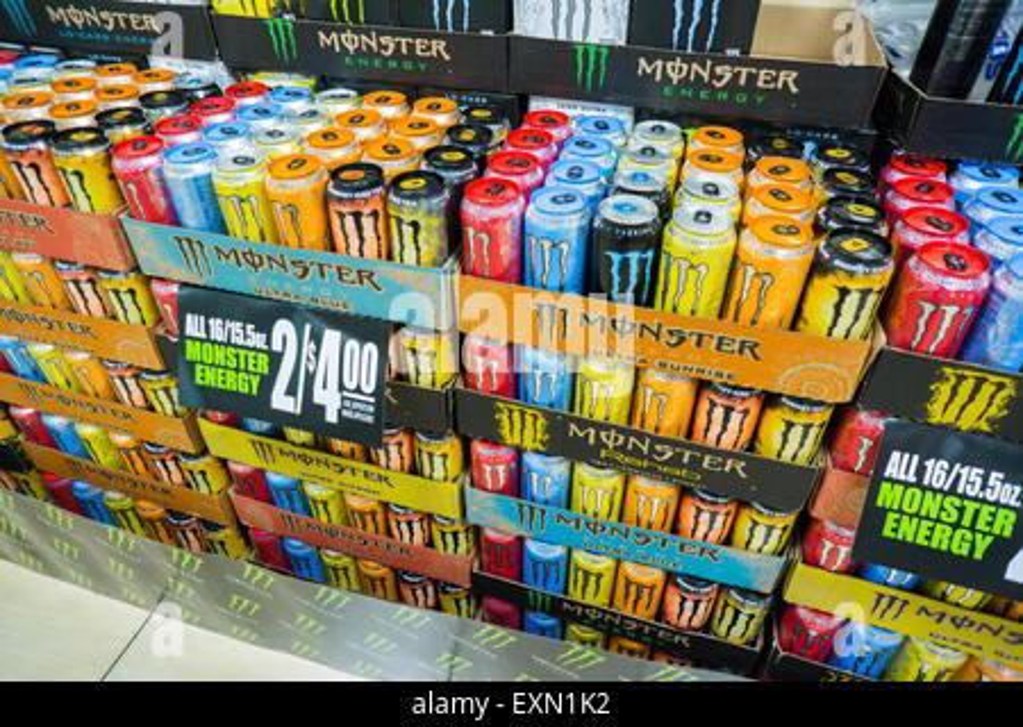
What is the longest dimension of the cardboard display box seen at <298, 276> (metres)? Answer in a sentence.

From one end to the other, the cardboard display box seen at <298, 276> is roughly 0.363m.

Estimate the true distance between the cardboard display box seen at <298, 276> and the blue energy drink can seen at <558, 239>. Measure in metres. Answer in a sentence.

Going straight from the cardboard display box seen at <298, 276> to the blue energy drink can seen at <558, 239> covers 0.300m.

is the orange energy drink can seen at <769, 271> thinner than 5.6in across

yes

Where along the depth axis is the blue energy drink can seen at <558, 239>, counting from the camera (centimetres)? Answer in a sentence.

The blue energy drink can seen at <558, 239> has a depth from the camera of 80.9cm.

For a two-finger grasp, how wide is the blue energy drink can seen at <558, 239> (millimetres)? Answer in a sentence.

To grasp the blue energy drink can seen at <558, 239>, the gripper must open about 62mm.

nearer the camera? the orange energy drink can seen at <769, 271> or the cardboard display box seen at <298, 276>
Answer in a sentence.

Of the orange energy drink can seen at <769, 271> and the cardboard display box seen at <298, 276>, the one in front from the camera's view is the orange energy drink can.

